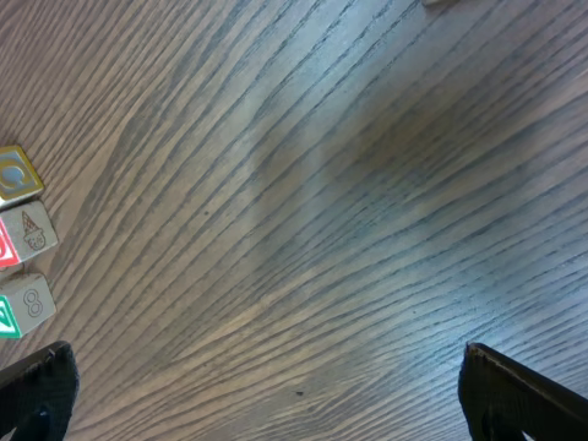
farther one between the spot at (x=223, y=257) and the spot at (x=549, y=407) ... the spot at (x=223, y=257)
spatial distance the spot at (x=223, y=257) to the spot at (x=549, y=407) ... 17cm
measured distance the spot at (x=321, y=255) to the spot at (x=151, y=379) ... 16cm
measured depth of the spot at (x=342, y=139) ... 18cm
